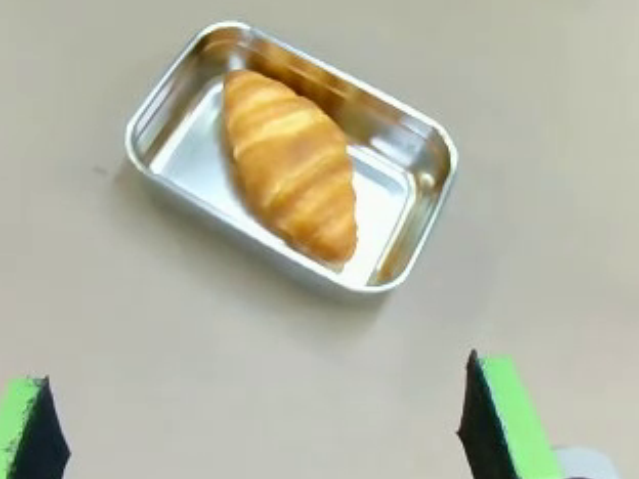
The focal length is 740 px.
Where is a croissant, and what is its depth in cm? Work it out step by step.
Pixel: (293, 168)
Opposite edges: (237, 179), (347, 154)
Apparent size = √((347 − 237)² + (179 − 154)²) = 113 px
True size ≈ 7.0 cm
Depth = focal length × true size ÷ apparent size = 740 × 7.0 ÷ 113 = 45.8 cm
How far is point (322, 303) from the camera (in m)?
0.455
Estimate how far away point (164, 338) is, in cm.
43.4
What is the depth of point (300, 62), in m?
0.472
